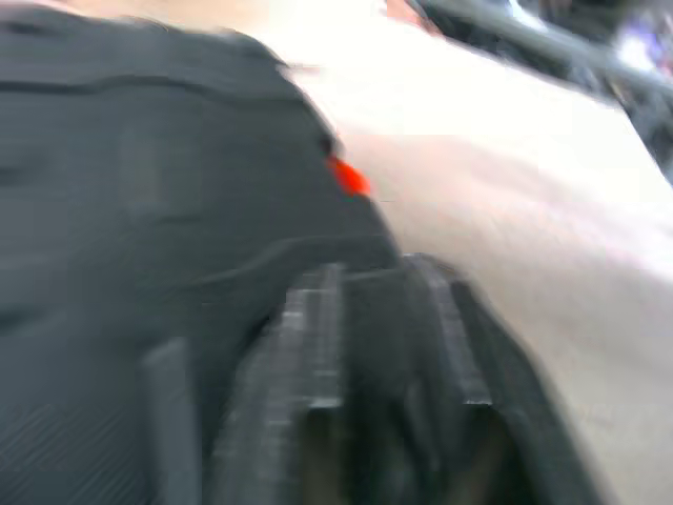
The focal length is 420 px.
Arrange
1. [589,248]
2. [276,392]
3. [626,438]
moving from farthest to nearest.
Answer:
[589,248] > [626,438] > [276,392]

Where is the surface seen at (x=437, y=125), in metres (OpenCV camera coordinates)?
(0.094, -0.117, 0.380)

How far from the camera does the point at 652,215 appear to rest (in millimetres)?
366

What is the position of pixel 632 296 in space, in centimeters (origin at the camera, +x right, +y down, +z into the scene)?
(19.5, 2.8, 26.8)

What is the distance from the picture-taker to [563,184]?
1.183 ft

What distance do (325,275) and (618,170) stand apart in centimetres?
45.9

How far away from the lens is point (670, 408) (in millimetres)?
204

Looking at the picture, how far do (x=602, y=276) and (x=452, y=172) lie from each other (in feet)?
0.418

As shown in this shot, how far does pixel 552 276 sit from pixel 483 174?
0.110 m

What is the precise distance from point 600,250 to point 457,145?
0.141 metres

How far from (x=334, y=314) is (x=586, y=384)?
18.7 centimetres

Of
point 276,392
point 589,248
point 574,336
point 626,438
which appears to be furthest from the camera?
point 589,248

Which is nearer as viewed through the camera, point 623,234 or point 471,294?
point 471,294

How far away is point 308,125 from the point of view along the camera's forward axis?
0.186m

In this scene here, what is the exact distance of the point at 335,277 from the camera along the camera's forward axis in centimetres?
7.9

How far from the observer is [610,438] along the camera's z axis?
18.0 cm

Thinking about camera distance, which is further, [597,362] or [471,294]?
[597,362]

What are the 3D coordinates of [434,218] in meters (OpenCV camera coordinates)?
(0.064, -0.023, 0.270)

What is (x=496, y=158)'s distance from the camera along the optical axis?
364 millimetres

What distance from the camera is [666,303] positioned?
273mm

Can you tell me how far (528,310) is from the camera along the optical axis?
0.753ft

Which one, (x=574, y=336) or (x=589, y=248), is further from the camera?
(x=589, y=248)

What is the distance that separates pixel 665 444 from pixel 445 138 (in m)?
0.265
